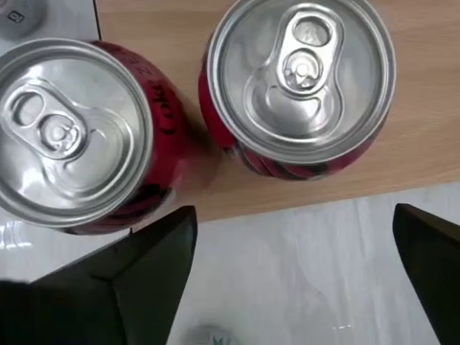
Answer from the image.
wrist-cam fingertip alignment to the Coke Zero can @ 66,134 ... left by 6.8 centimeters and up by 3.5 centimeters
